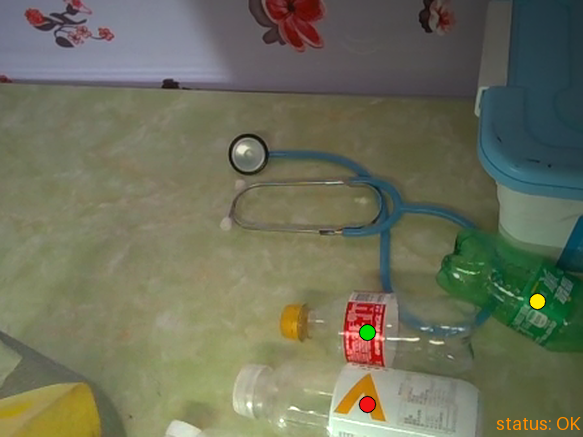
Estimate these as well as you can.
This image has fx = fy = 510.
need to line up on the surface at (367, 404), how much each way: Jog 2.3 centimeters to the right and 20.5 centimeters down.
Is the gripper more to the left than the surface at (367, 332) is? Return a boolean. True
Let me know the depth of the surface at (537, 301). The camera is 37.9 centimeters from the surface at (537, 301).
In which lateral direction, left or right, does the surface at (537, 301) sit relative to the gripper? For the surface at (537, 301), it's right.
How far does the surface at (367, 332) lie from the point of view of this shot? 39.0 centimeters, roughly.
